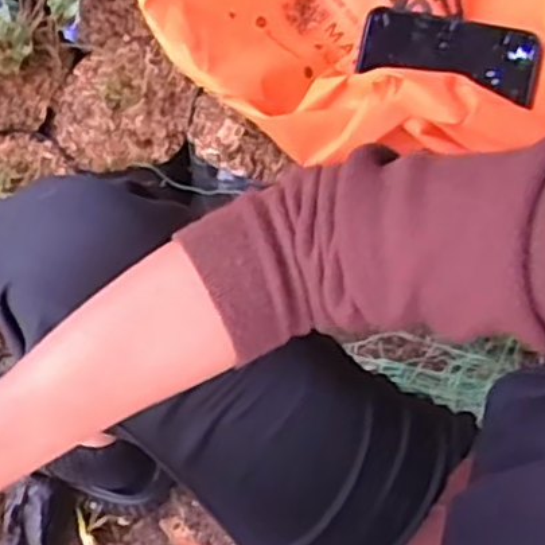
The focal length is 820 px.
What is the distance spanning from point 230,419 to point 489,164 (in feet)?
0.658

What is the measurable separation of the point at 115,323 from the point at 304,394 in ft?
0.460

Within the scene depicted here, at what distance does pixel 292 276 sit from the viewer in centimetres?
37.9

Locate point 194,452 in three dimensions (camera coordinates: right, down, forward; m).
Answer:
(-0.045, 0.104, 0.462)

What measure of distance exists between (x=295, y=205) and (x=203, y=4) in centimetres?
38.8

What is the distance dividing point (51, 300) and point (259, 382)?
124 millimetres

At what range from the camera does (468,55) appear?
750mm

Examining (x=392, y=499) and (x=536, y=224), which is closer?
(x=536, y=224)

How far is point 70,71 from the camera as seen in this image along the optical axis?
0.821m

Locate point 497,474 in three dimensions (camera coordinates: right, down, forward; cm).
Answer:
(9.2, 8.4, 34.6)

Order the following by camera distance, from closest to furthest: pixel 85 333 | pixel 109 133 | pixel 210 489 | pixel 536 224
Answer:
1. pixel 536 224
2. pixel 85 333
3. pixel 210 489
4. pixel 109 133

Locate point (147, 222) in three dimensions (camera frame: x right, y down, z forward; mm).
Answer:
(-64, -25, 416)

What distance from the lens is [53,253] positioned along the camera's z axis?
403 millimetres

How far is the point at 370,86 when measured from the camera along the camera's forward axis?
0.667m

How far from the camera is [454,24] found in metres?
0.751

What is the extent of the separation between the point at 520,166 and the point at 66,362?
201 mm

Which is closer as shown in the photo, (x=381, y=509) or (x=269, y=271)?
(x=269, y=271)

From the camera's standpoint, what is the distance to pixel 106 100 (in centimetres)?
78.2

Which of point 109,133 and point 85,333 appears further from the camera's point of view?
point 109,133

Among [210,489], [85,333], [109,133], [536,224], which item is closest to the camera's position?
[536,224]

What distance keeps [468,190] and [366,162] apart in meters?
0.061

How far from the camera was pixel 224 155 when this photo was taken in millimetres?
763

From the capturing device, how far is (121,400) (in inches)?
14.53
